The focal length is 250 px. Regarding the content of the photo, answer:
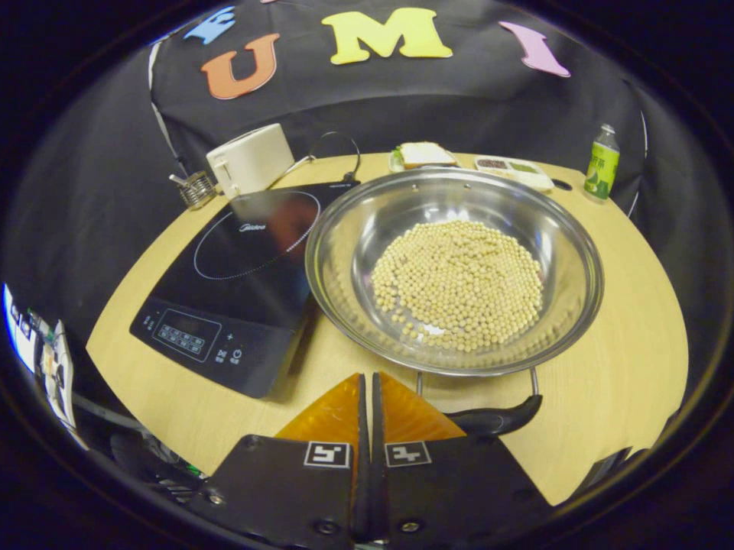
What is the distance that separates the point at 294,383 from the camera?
0.677 ft

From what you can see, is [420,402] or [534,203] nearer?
[420,402]

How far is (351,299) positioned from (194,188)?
0.616 meters

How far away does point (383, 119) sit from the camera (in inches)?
23.18

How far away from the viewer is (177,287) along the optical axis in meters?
0.252

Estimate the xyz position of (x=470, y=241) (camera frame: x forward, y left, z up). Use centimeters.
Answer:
(27.5, -12.4, 4.7)

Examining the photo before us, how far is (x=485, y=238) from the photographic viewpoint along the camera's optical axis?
274mm

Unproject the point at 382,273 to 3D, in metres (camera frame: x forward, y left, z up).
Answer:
(0.264, -0.017, 0.002)

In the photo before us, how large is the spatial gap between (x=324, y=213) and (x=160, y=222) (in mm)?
1094

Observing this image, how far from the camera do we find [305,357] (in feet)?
0.736

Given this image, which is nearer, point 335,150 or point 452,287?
point 452,287

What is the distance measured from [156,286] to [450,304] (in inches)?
15.42

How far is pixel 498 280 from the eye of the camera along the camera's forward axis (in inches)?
9.13

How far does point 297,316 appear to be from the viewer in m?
0.203

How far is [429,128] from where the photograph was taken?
0.583m

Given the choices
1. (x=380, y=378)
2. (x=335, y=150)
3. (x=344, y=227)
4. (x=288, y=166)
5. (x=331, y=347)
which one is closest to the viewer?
(x=380, y=378)

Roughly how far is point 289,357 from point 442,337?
132 millimetres

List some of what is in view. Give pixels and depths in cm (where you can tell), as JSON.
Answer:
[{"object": "small metal coil", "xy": [199, 189], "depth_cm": 53.0}, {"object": "wooden table", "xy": [638, 320]}, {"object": "black induction cooktop", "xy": [233, 275], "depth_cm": 25.1}, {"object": "sandwich plate", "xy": [420, 155], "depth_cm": 46.0}, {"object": "green bottle", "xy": [602, 162]}, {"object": "wide steel pot", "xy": [566, 252], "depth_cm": 20.6}]
